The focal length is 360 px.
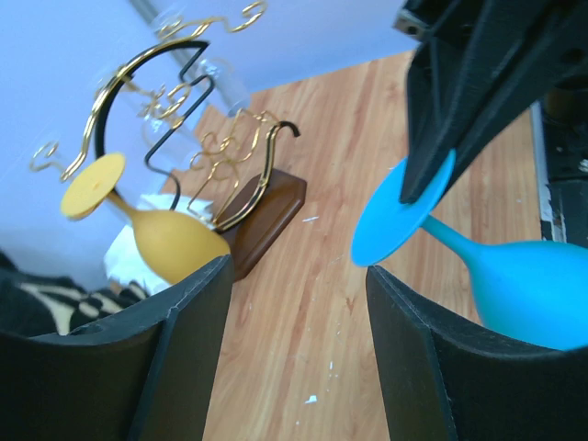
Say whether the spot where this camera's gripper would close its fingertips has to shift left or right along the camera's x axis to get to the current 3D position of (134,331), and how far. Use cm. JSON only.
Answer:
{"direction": "left", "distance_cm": 3.3}

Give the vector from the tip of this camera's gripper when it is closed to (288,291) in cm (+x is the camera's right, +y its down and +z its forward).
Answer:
(-1.5, 7.4, 34.2)

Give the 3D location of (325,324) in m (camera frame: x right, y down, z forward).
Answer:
(0.032, 0.123, 0.438)

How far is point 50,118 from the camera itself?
0.649 meters

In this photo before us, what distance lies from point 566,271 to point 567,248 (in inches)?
0.68

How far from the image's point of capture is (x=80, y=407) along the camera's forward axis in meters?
0.053

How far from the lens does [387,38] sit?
0.735 metres

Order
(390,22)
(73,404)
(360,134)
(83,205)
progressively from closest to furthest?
(73,404) → (83,205) → (360,134) → (390,22)

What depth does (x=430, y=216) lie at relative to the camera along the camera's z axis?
18.1 centimetres

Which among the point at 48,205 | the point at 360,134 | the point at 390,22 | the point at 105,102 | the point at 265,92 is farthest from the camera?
the point at 265,92

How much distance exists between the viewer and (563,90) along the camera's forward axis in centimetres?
39.3

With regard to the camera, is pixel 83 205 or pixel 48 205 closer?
pixel 83 205

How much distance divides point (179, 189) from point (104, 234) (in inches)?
13.44

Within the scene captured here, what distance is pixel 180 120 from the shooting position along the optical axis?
0.467m

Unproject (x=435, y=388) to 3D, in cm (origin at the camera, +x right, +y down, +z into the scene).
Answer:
(2.7, 3.2, 6.9)

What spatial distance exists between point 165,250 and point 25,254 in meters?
0.405

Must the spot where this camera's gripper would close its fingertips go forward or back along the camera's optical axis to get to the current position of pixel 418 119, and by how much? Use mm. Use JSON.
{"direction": "forward", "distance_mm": 32}

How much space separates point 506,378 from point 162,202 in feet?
2.384

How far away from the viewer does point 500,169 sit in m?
0.447

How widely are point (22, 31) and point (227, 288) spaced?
0.748m

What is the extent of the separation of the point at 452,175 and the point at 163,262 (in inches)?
12.36

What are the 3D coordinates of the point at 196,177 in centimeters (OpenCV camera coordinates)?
(-21.8, -9.7, 75.7)

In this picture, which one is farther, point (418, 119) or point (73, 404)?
point (418, 119)

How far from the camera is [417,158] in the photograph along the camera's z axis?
16.8cm

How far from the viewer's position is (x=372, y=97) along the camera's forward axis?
64.0cm

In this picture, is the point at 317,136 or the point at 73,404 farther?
the point at 317,136

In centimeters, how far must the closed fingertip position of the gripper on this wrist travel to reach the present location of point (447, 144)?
8.3
